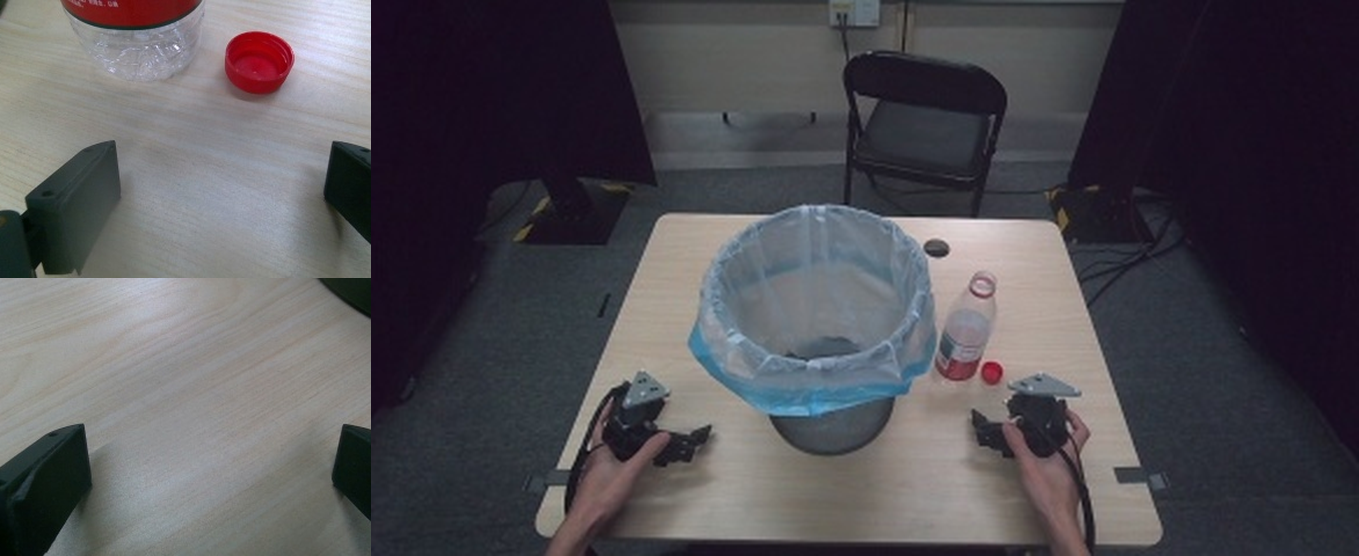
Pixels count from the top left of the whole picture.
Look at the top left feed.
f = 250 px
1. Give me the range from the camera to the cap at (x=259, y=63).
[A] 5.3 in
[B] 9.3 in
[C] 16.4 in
[A]
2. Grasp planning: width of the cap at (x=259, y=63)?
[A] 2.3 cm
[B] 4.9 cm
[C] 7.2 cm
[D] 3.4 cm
[D]
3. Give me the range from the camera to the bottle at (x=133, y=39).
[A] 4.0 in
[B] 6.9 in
[A]
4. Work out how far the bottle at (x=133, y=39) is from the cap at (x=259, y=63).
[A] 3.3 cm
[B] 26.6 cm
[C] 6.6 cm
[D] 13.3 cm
[C]
